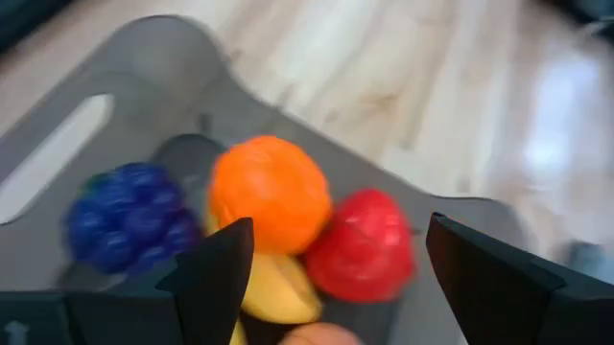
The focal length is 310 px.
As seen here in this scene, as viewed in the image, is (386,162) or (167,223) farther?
(386,162)

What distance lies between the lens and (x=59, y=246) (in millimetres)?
135

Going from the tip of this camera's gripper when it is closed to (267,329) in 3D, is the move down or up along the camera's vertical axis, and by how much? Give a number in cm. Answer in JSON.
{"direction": "down", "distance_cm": 5.5}

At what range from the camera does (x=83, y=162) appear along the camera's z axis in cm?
12.6

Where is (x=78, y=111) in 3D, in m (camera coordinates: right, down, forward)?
(-0.086, -0.024, 0.113)

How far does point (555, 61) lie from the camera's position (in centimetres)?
35.4

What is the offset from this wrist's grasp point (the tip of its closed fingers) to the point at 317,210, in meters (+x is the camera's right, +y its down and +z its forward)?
(-0.007, -0.004, 0.027)

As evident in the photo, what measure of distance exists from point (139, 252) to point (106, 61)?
74mm

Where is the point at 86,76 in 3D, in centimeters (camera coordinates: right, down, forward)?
(-7.9, -3.5, 10.9)

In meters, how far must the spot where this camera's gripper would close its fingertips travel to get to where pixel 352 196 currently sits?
0.05

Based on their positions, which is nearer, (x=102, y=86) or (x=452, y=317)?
(x=102, y=86)

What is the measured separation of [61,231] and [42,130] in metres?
0.05

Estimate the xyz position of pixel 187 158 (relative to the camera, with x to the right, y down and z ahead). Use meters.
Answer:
(-0.073, -0.010, 0.186)

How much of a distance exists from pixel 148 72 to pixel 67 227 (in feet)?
0.23

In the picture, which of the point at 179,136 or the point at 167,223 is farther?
the point at 179,136

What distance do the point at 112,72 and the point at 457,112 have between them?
259 mm

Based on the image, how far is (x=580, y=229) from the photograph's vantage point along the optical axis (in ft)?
0.89

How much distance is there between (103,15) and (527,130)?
363mm

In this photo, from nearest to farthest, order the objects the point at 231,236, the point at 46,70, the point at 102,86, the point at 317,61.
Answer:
the point at 231,236 → the point at 102,86 → the point at 46,70 → the point at 317,61

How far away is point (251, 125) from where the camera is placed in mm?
173

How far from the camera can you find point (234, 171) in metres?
0.13

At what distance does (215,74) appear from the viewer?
0.14 metres

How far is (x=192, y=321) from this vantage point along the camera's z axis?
0.07 m

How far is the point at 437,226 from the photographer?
98mm

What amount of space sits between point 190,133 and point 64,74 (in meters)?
0.08

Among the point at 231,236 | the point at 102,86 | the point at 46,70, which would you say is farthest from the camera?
the point at 46,70

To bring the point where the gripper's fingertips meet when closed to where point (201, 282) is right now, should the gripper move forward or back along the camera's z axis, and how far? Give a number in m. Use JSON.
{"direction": "back", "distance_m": 0.041}
